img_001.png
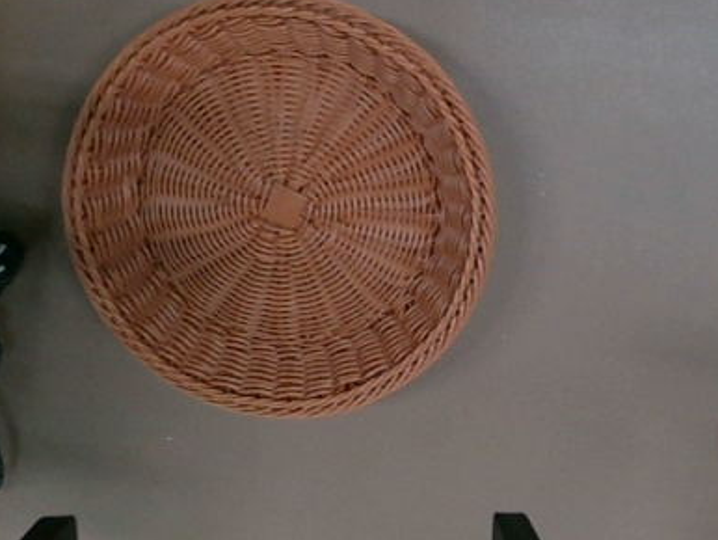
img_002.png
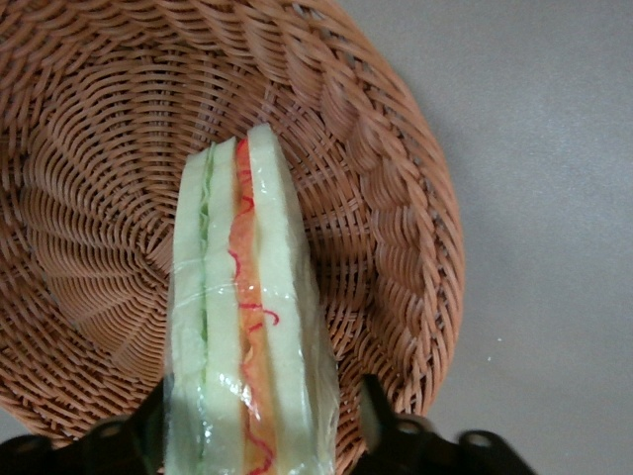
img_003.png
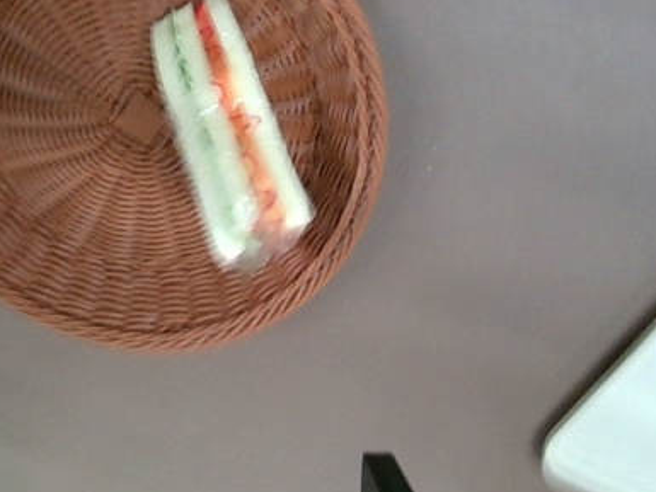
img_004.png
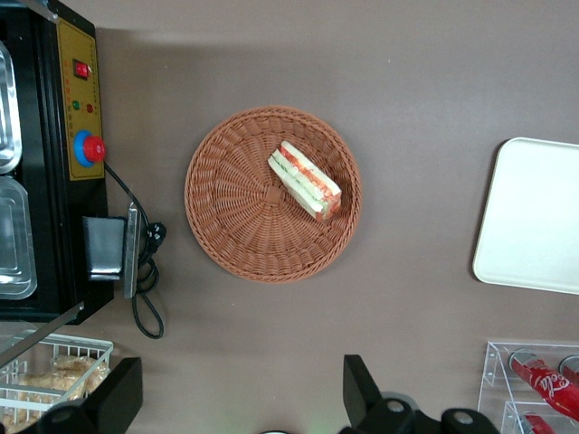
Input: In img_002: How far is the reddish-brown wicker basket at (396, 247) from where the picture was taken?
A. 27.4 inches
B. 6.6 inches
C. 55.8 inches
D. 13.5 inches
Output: B
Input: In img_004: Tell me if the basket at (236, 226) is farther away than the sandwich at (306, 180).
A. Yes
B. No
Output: A
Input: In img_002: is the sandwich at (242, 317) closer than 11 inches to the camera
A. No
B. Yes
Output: B
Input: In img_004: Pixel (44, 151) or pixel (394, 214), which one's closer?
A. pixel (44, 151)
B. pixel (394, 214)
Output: A
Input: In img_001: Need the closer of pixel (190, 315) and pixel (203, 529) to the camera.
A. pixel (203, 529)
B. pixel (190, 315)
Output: B
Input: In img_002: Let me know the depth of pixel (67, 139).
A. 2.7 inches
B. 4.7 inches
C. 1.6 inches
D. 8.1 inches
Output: D
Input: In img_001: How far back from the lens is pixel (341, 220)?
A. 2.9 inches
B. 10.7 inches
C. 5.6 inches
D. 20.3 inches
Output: D
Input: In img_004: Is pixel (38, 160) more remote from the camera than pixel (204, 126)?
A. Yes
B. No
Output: B
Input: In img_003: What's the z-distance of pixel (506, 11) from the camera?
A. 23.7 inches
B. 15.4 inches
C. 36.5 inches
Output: B
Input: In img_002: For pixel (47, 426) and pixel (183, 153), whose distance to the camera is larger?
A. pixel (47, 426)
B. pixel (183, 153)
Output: A
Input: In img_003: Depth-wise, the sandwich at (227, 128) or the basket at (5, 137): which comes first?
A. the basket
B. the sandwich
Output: B
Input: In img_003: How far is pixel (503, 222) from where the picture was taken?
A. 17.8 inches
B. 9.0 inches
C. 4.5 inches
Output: A
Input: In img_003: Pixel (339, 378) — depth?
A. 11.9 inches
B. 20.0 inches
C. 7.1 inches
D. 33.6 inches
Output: B
